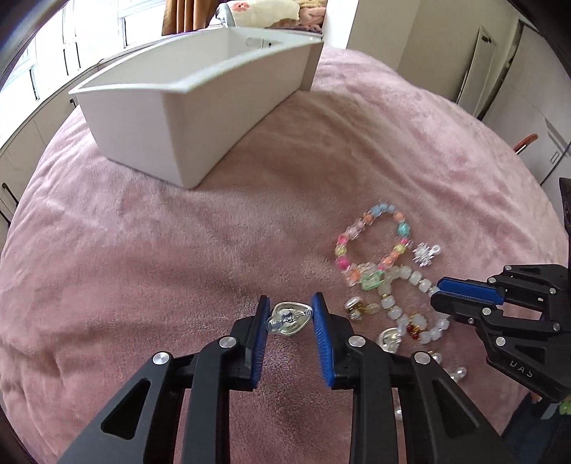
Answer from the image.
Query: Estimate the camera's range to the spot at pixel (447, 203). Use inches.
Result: 7.7 in
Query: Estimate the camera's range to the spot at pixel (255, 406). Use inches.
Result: 3.9 in
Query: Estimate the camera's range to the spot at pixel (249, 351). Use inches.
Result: 3.1 in
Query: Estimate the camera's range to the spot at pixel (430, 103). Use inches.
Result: 10.4 in
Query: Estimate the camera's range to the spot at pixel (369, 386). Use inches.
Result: 2.2 in
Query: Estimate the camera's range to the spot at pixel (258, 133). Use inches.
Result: 8.4 in
